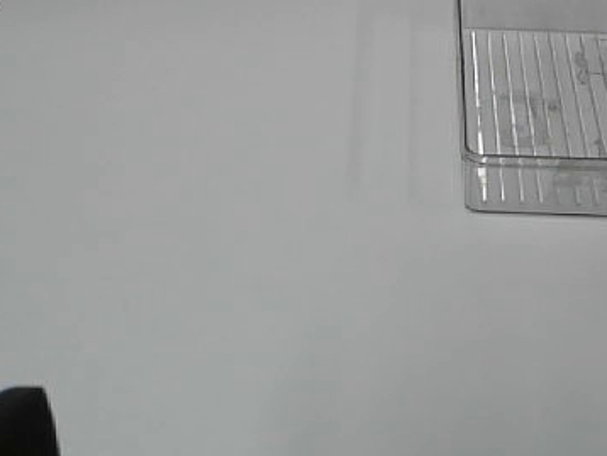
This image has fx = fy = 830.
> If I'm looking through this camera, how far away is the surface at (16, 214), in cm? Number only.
48.2
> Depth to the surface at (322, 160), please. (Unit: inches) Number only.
19.7
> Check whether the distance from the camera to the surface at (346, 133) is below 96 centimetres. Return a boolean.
true
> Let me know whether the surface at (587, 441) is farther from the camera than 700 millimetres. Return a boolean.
false
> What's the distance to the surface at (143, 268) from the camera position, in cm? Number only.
45.3
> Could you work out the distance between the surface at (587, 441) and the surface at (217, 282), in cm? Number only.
20.0
